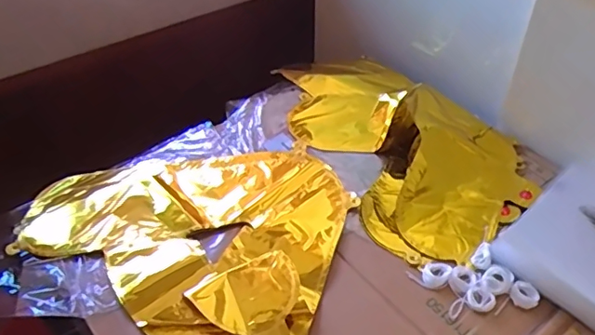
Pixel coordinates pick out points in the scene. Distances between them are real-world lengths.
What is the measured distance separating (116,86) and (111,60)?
0.188 ft

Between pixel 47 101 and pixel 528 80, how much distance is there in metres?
0.84

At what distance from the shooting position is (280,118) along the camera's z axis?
774 millimetres

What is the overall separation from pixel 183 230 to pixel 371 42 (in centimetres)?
75.3

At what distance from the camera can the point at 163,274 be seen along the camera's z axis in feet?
1.88

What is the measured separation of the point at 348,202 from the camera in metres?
0.64

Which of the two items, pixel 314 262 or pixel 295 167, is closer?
pixel 314 262

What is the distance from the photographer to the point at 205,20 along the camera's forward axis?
3.641ft

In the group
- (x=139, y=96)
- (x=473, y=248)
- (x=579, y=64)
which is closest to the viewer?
(x=473, y=248)

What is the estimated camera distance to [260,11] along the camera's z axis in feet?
3.77

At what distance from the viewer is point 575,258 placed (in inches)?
22.45

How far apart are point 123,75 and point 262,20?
0.32m

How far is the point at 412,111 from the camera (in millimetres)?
705

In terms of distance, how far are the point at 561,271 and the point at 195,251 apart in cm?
39.5

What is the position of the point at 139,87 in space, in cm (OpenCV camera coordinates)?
(-32.6, -16.4, 110.1)

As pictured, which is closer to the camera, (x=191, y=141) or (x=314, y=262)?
(x=314, y=262)

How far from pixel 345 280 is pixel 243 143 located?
10.25 inches

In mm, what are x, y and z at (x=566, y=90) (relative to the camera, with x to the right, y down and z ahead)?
(344, -98, 681)

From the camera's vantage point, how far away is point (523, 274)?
22.16 inches

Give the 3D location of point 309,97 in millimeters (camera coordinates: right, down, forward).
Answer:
(18, -108, 818)

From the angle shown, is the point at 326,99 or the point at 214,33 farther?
the point at 214,33

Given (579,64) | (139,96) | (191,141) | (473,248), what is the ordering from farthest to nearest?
(139,96) → (191,141) → (579,64) → (473,248)

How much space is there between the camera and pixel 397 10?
3.897 ft
